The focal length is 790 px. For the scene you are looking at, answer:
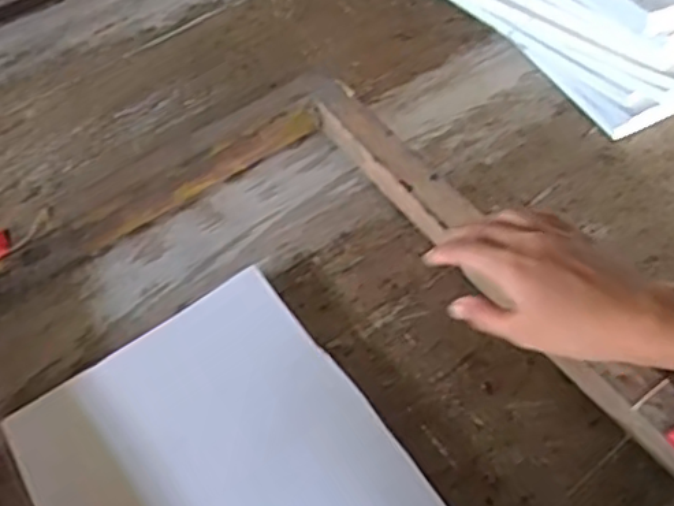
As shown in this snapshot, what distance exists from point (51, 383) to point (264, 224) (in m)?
0.189

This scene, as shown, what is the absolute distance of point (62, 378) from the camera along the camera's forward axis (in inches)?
24.51

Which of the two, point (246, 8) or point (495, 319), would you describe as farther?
point (246, 8)

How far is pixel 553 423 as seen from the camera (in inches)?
20.60

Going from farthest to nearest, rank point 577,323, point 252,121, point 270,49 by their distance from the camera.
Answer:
point 270,49 > point 252,121 > point 577,323

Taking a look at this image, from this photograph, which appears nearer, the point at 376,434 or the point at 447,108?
the point at 376,434

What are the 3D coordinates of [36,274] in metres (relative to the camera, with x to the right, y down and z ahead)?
(-0.229, 0.013, 0.664)

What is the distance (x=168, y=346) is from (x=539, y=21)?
1.291 ft

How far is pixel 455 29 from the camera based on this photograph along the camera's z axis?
765mm

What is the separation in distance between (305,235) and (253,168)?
0.302 feet

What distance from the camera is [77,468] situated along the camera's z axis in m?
0.556

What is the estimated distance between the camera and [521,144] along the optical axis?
0.673 m

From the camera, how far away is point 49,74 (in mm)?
824

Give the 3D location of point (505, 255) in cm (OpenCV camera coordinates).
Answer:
(9.5, 0.1, 44.1)

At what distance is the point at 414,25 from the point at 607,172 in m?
0.268

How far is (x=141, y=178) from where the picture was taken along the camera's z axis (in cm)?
65.4

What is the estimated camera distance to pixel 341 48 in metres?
0.785

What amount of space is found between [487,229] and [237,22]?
47.1 centimetres

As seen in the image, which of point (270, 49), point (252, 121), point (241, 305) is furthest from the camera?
point (270, 49)

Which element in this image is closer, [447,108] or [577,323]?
[577,323]

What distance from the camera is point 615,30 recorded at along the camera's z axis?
22.85 inches

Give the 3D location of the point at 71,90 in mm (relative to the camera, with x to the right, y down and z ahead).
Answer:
(-255, -161, 809)

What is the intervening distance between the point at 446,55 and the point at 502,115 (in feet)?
0.324
